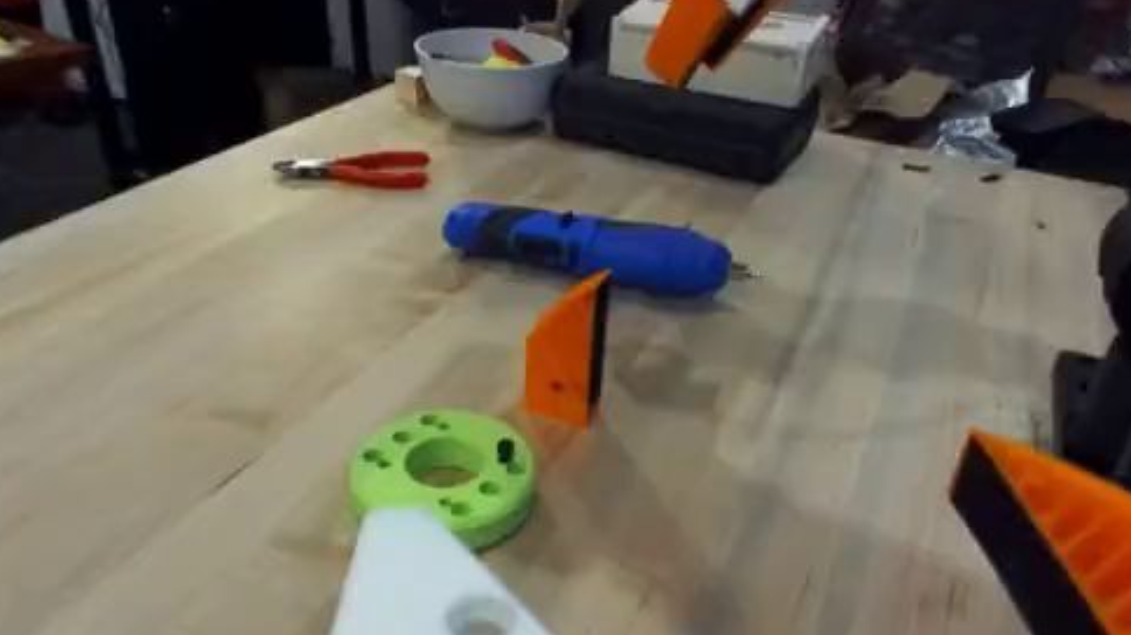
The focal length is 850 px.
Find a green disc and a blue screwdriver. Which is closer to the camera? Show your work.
Green disc: pixel (445, 463), depth ~ 42.3 cm
Blue screwdriver: pixel (667, 262), depth ~ 56.5 cm
Depths: 42.3 < 56.5
Closer to the camera: green disc
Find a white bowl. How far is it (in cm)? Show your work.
Pixel: (491, 99)
Edge pixels: (424, 78), (557, 78)
Size in the image = 557 - 424 = 133 px
True size ~ 12.6 cm
Depth = focal length * true size / size in the image = 850 * 12.6 / 133 = 80.5 cm
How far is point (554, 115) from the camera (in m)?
0.832
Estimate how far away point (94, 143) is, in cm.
304.3
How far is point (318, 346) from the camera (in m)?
0.515
